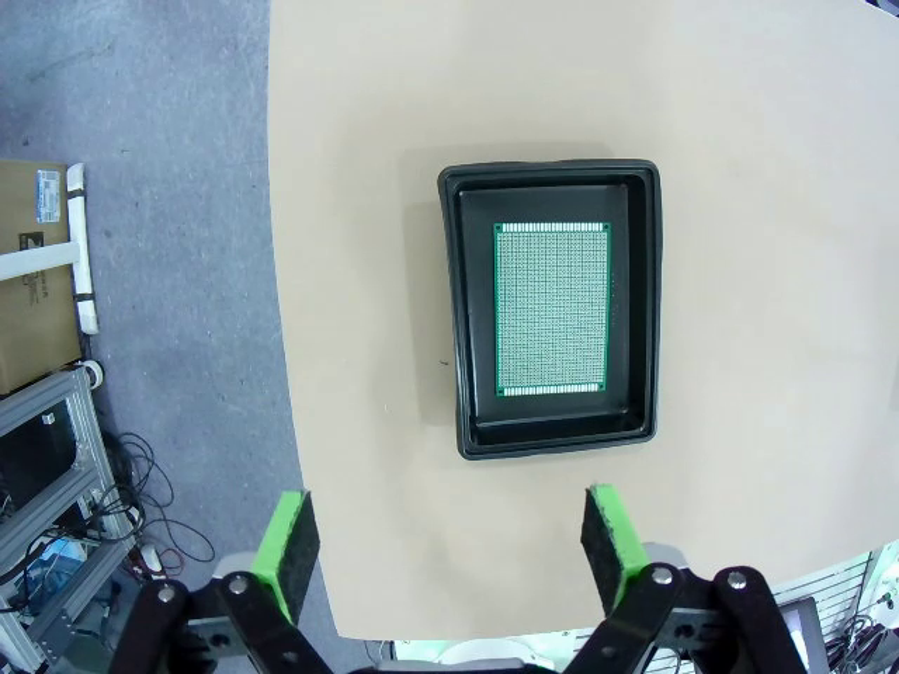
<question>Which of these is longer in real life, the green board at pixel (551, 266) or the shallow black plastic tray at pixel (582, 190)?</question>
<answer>The shallow black plastic tray.</answer>
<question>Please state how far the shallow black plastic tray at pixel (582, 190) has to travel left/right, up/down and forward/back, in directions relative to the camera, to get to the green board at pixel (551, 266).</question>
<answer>Left: 0.8 inches, down: 1.9 inches and forward: 0.6 inches.</answer>
